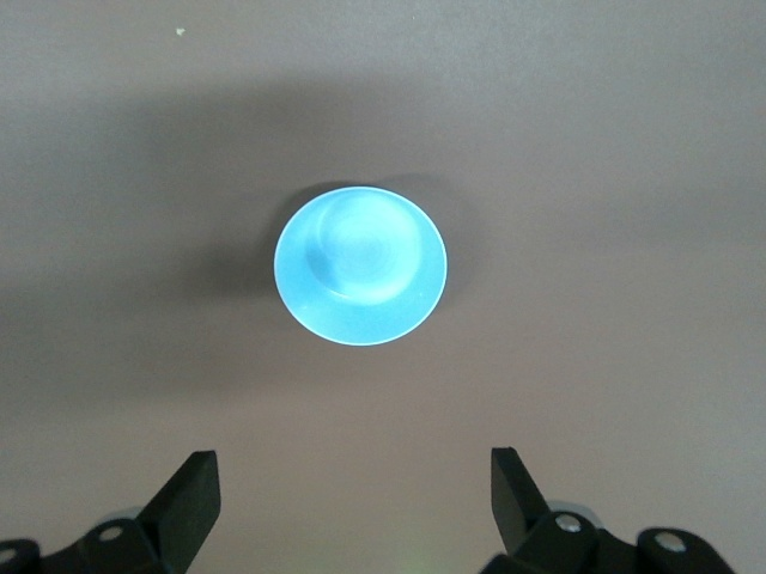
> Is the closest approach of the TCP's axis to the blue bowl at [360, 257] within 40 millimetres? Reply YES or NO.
NO.
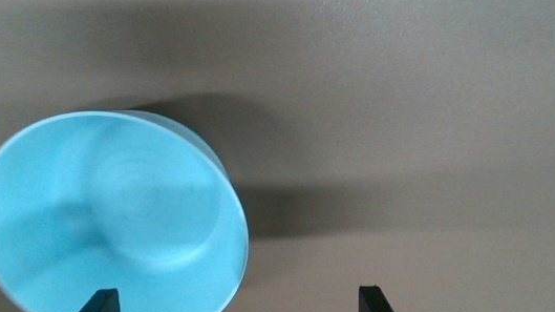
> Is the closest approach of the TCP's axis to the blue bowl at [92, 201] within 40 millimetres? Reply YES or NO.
NO.
